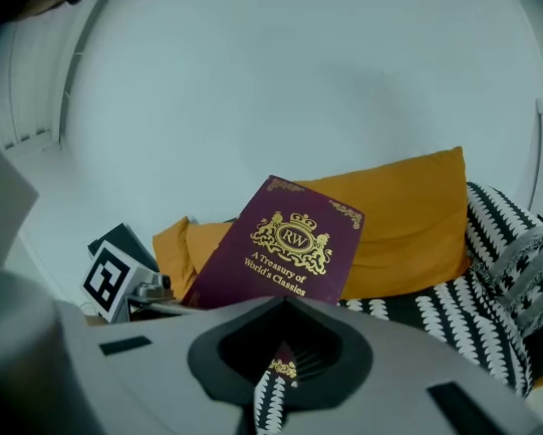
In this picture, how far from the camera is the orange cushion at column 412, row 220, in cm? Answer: 27
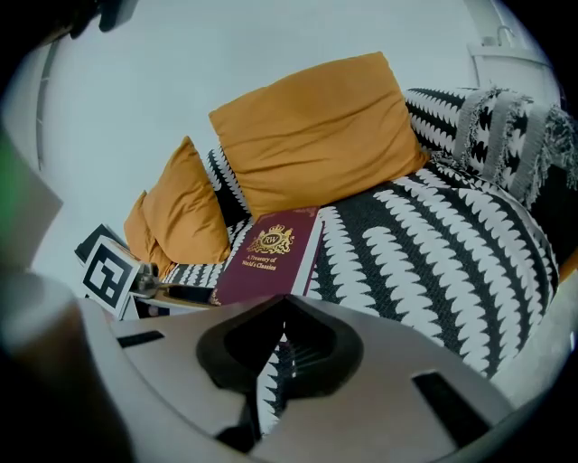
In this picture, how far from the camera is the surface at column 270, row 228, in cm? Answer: 26
